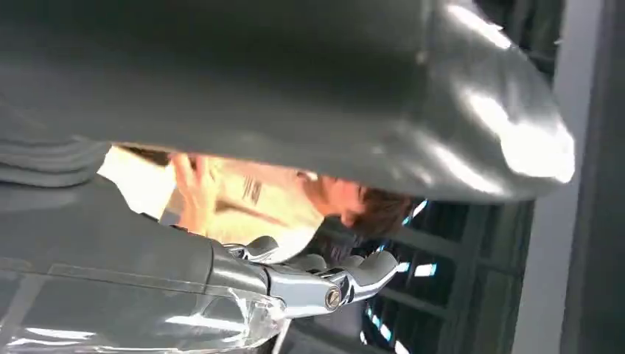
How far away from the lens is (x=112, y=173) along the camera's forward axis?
543 millimetres
